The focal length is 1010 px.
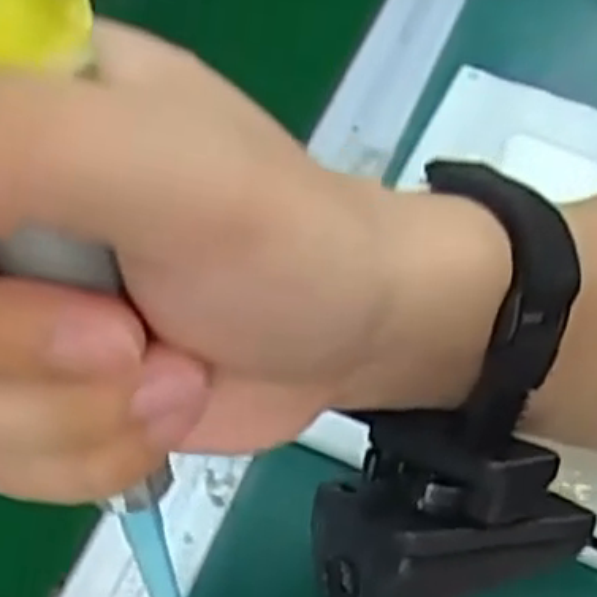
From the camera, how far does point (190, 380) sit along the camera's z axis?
0.547 feet

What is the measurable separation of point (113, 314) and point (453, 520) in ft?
0.34

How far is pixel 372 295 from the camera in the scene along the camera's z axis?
0.18 meters

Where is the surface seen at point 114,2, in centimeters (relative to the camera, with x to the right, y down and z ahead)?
(-20.8, -33.0, 116.3)

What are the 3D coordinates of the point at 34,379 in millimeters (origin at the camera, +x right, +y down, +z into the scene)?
(-43, 13, 160)

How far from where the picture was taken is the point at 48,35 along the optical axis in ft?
0.46

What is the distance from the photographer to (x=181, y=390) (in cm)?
16.7

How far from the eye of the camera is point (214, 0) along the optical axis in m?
1.16

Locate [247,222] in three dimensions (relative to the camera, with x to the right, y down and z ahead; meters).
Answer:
(-0.008, -0.011, 0.148)

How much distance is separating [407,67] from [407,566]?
39.4 cm

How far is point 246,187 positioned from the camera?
148 mm

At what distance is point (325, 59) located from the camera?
122.2cm

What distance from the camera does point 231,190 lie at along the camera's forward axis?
14.6 cm

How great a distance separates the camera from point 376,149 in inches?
19.65
